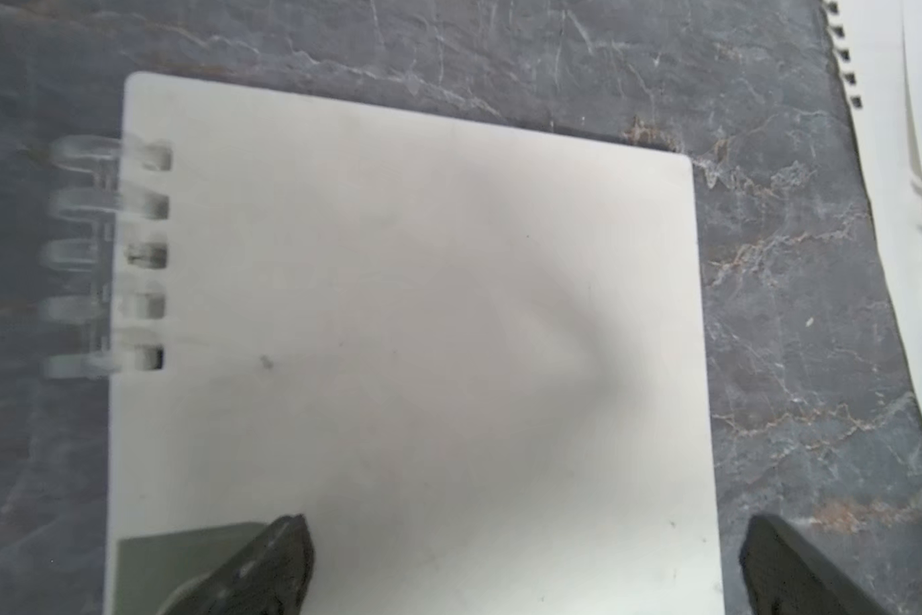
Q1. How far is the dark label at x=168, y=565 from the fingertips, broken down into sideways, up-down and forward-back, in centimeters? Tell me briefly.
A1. You'd move 7.2 centimetres to the left, 0.1 centimetres down and 0.3 centimetres back.

